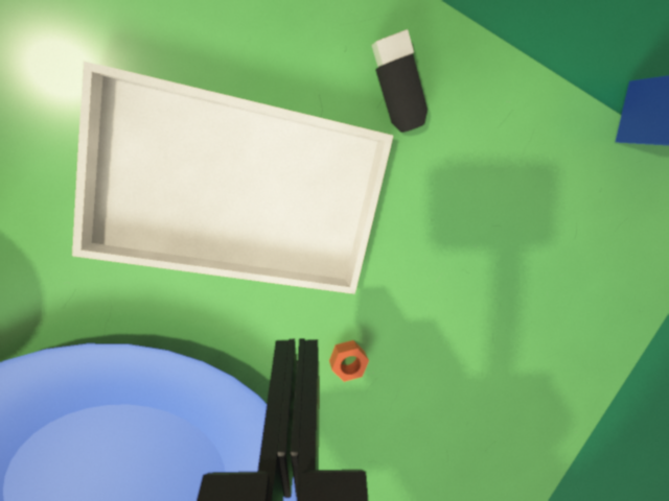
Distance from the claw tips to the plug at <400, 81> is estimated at 5.2 inches.
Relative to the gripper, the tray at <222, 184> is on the left.
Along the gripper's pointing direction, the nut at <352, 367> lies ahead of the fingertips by 2.7 inches.
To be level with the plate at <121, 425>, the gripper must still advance 1.6 inches.
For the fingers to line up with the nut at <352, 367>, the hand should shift 0.9 inches to the right.
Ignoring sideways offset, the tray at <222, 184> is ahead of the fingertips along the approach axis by 3.7 inches.
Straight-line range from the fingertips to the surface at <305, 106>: 4.9 inches.
